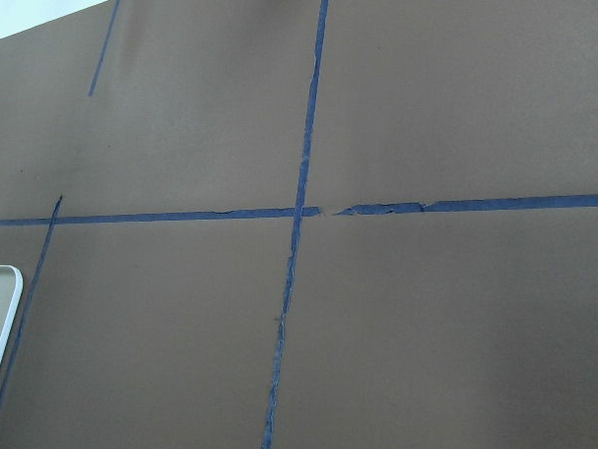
(1) What's the distance from my viewpoint to the spot at (7, 211)? Answer in centimeters. Reply in plain English.
Solution: Looks like 72.3 cm.
(2) What depth would a depth sensor at the camera report for the spot at (33, 118)? Answer in centimeters. Reply in plain English.
Solution: 77.7 cm from the camera.
(3) how far is the spot at (130, 309) from the spot at (219, 398) in real life
Answer in centimeters. Reply in plain English.
Solution: About 16.5 cm apart.
(4) When you look at this photo, can you tell me which of the two, the spot at (130, 309) or the spot at (219, 398), is positioned farther away from the camera that took it? Reply in plain English.
Solution: The spot at (130, 309) is the farther one.
(5) From the camera, how far is the spot at (30, 300)? Answer in centimeters. Reply in plain English.
Solution: About 62.8 cm.
(6) Going by depth from the camera, is the spot at (320, 303) the nearer one relative to the spot at (385, 414)?
Solution: Nope.
